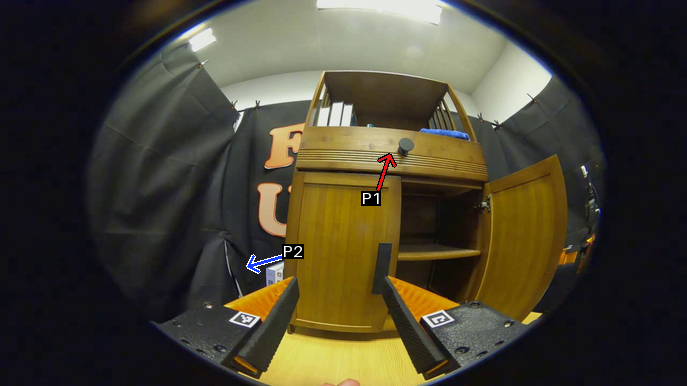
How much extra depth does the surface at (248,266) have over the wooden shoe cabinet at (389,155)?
Close to 47 centimetres.
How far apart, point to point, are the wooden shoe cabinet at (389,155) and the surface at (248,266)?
Best guess: 105 centimetres.
